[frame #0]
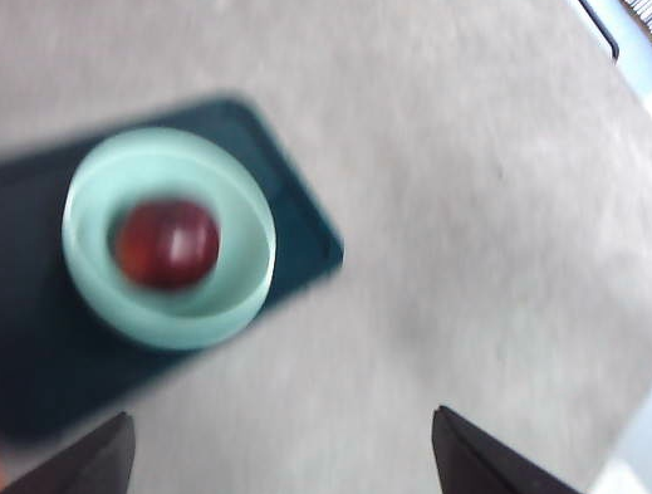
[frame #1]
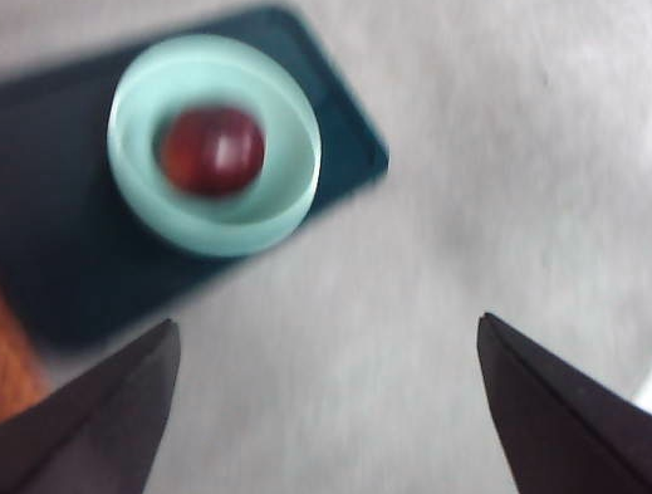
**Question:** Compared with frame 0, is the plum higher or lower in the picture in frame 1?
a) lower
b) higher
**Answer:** b)

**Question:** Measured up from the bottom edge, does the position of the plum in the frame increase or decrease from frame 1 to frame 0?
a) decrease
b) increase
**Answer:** a)

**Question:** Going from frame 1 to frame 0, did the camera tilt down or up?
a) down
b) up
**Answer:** b)

